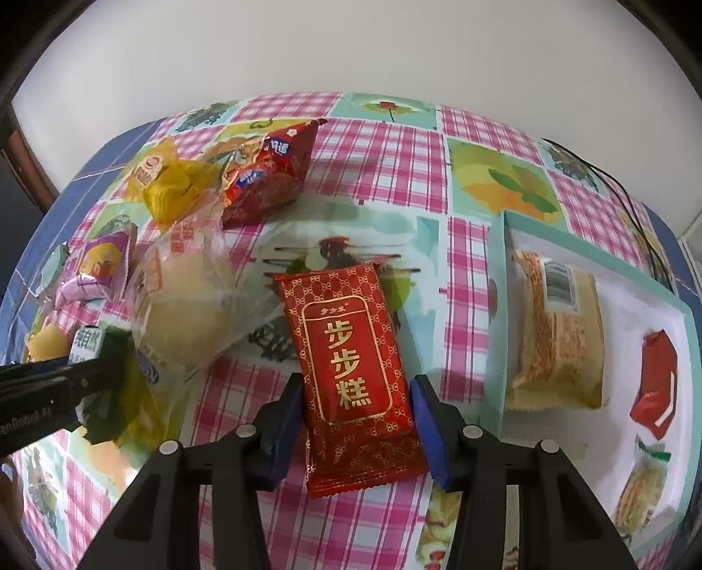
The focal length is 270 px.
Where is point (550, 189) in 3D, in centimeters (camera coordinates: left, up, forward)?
(-19.4, 11.9, 19.7)

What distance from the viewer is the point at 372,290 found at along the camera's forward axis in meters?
0.14

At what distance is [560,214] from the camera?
0.598 ft

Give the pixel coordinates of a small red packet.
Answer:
[658, 386]

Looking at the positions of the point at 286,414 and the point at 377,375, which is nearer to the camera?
the point at 286,414

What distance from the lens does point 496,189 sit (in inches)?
7.45

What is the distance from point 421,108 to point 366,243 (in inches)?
8.94

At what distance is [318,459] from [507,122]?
1.371 feet

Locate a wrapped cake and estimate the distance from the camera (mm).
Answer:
(557, 333), 99 mm

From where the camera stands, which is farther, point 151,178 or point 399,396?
point 151,178

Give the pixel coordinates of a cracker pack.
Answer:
(640,491)

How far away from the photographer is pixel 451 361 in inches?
5.29

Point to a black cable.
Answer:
[619, 188]

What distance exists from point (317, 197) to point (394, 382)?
5.45 inches

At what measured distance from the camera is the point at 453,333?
0.14 metres

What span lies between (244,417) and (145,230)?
0.19 m

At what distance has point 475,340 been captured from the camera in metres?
0.14

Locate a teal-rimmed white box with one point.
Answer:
[496, 307]

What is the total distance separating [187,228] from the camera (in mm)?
112

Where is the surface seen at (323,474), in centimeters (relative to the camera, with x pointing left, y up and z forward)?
(1.3, -7.0, 9.8)

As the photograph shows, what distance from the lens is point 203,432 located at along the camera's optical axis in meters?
0.12

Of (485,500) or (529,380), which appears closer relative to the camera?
(485,500)

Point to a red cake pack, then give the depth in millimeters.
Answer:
(346,333), 126 millimeters
